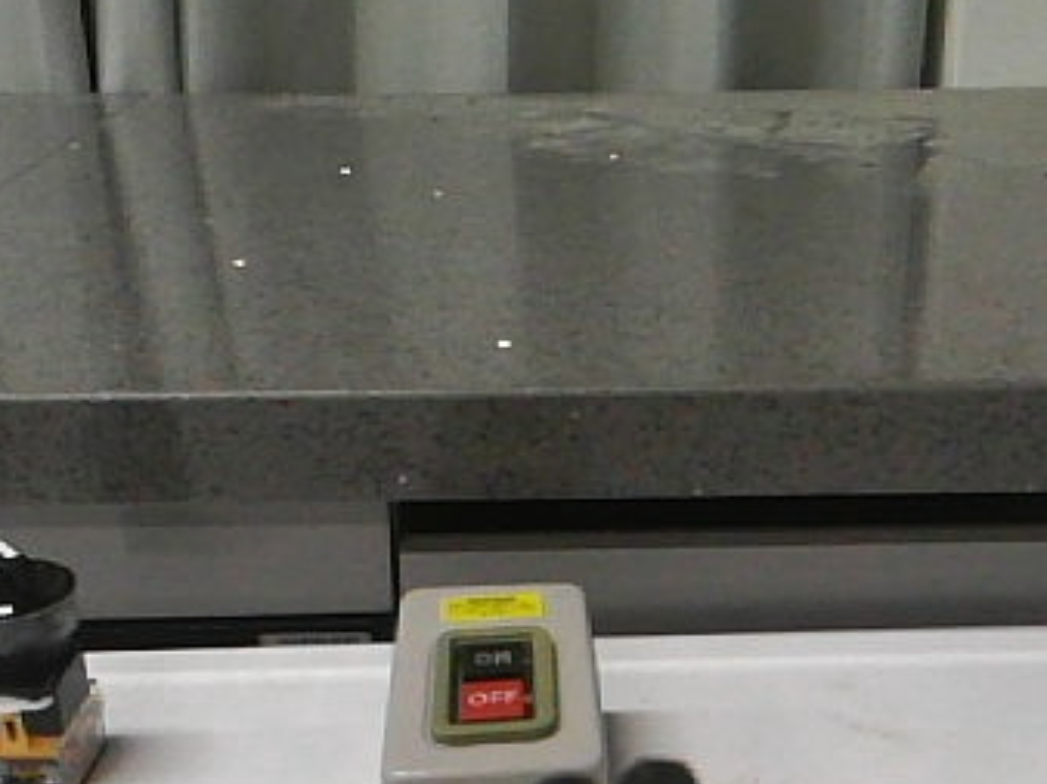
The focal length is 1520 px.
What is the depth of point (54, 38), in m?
1.052
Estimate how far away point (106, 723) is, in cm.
48.9
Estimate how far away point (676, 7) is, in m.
1.116
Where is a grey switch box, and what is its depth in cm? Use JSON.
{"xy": [497, 714], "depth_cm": 39.9}
